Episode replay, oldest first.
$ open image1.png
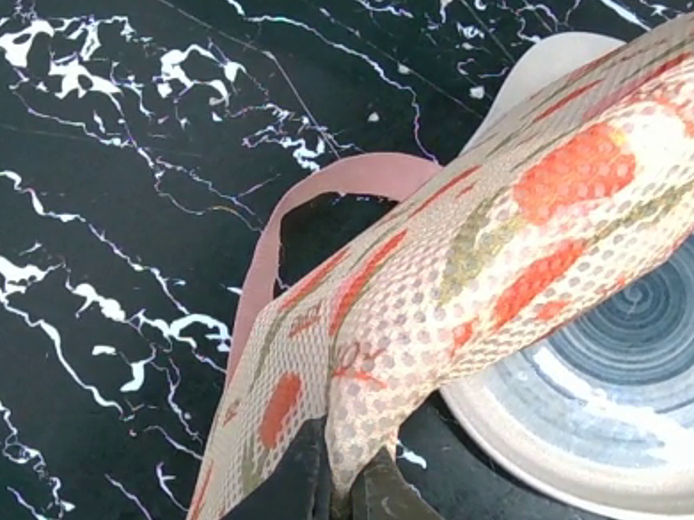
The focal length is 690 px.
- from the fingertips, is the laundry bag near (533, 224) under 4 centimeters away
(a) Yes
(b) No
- b
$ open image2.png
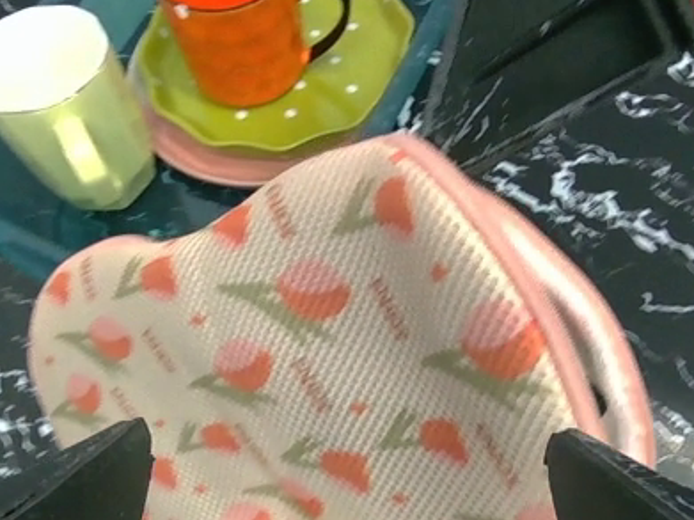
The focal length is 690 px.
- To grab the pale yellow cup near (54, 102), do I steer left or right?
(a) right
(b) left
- b
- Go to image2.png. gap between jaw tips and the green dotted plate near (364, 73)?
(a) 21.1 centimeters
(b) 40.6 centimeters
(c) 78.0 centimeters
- b
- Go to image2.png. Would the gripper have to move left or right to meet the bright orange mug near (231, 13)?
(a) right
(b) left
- b
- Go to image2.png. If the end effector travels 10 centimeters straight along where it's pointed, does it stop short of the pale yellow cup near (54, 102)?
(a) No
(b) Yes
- b
